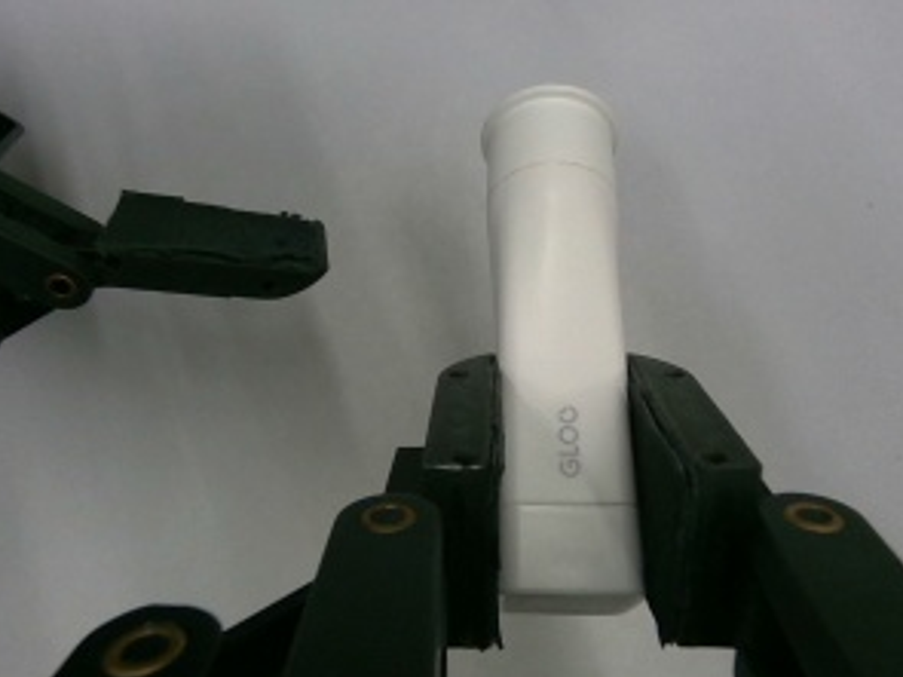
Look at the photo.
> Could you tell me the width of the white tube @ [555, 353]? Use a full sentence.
The breadth of the white tube @ [555, 353] is about 1.6 cm.
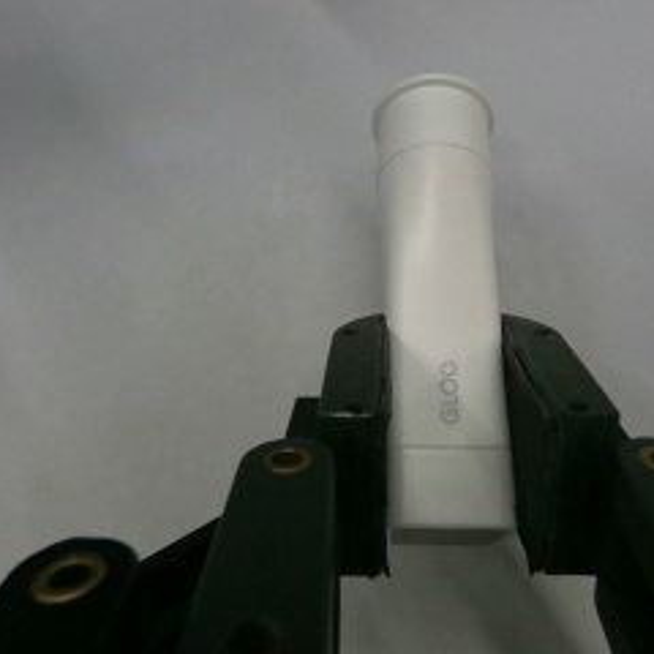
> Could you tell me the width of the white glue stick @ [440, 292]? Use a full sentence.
The breadth of the white glue stick @ [440, 292] is about 1.6 cm.
